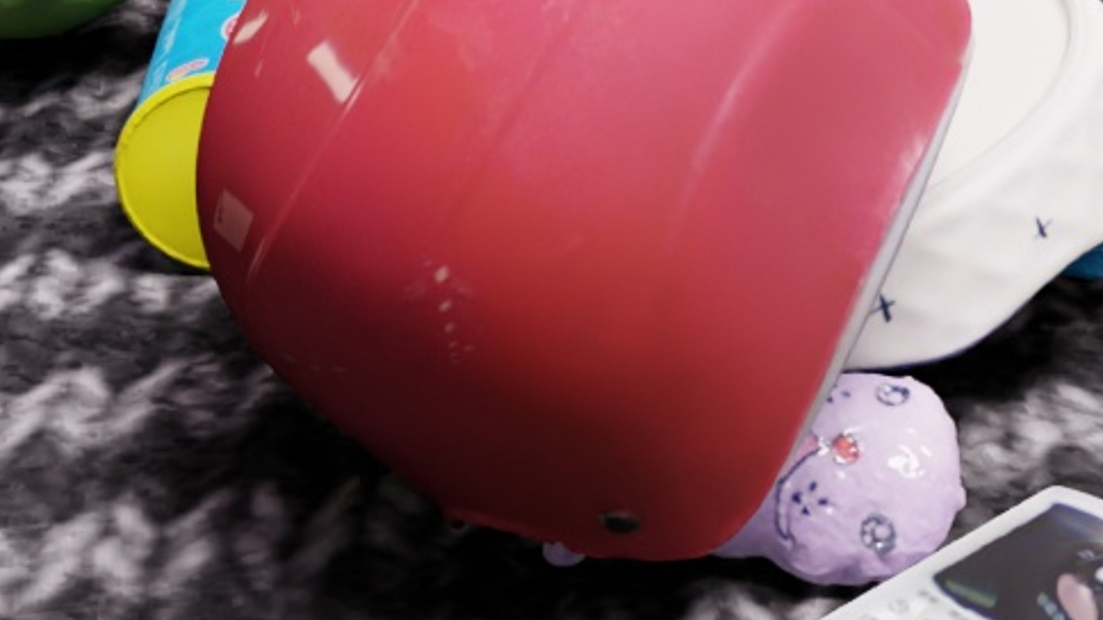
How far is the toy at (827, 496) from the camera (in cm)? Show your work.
Opposite edges: (928, 387), (795, 578)
Actual size ≈ 6.4 cm
Size in pixels = √((928 - 795)² + (578 - 387)²) = 233 px
Focal length ≈ 2090 px
Distance from the camera = focal length × actual size / size in pixels = 2090 × 6.4 / 233 = 57.4 cm
